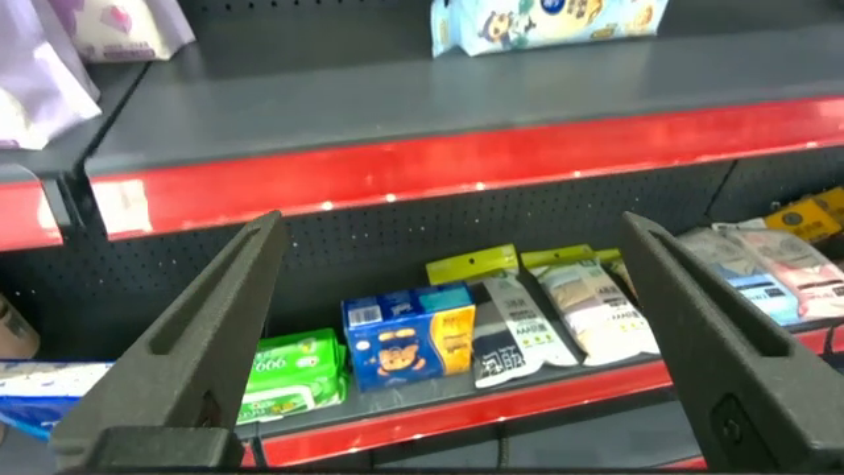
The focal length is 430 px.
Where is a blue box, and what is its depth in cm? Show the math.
Position in the image: (409, 327)
Opposite edges: (348, 346), (472, 326)
Apparent span = √((472 − 348)² + (346 − 326)²) = 126 px
True span ≈ 15.7 cm
Distance from the camera = focal length × true span / apparent span = 430 × 15.7 / 126 = 53.6 cm
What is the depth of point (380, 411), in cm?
58.2
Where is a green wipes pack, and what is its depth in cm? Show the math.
Position in the image: (297, 383)
Opposite edges: (283, 337), (296, 411)
Apparent span = √((296 − 283)² + (411 − 337)²) = 75 px
True span ≈ 9.6 cm
Distance from the camera = focal length × true span / apparent span = 430 × 9.6 / 75 = 55.0 cm
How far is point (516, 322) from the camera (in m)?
0.638
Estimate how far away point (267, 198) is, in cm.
28.9
